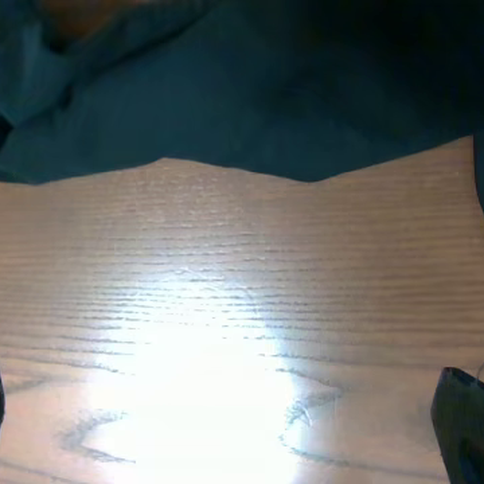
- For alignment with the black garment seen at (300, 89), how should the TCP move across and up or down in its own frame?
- 4.2 cm right, 4.8 cm up.
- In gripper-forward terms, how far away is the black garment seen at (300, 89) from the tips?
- 16.9 cm.
